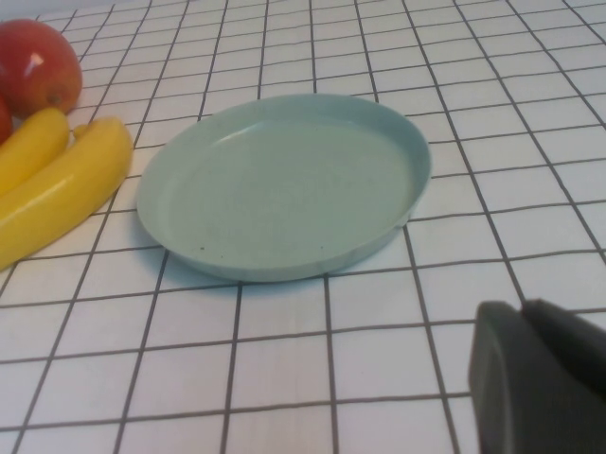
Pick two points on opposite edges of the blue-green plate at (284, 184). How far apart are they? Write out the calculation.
Actual size ≈ 19.2 cm
Edges: (137, 209), (431, 167)
Apparent size = √((431 − 137)² + (209 − 167)²) = 297 px
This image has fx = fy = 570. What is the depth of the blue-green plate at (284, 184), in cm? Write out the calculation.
Distance = focal length × actual size / apparent size = 570 × 19.2 / 297 = 36.8 cm
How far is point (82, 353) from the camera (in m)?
0.315
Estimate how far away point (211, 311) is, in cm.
32.5
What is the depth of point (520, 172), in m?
0.383
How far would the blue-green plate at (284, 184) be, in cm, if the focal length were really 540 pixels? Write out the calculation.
Distance = focal length × actual size / apparent size = 540 × 19.2 / 297 = 34.9 cm
